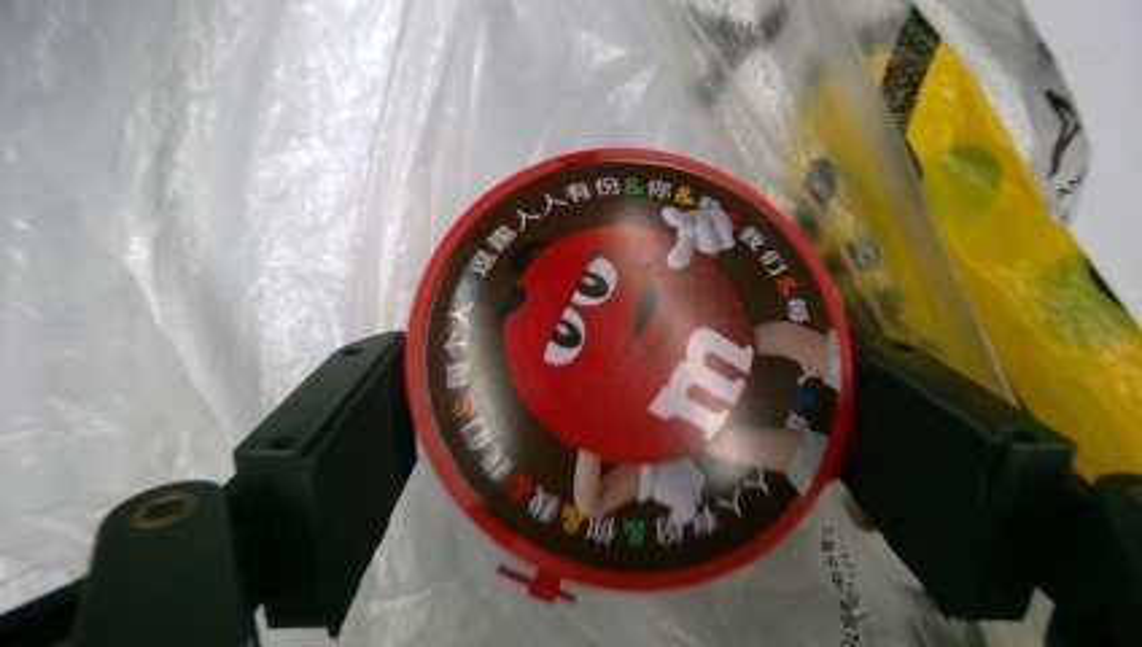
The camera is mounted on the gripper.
Question: Could you estimate how far the yellow printed packet seen at (1003, 254) is from the camera in inches?
Answer: 3.5 inches.

Question: Find the true width of the round red candy tin seen at (628, 367). Use inches.
Answer: 2.2 inches.

Question: The round red candy tin seen at (628, 367) from the yellow printed packet seen at (1003, 254), distance in inches?
Answer: 2.6 inches.

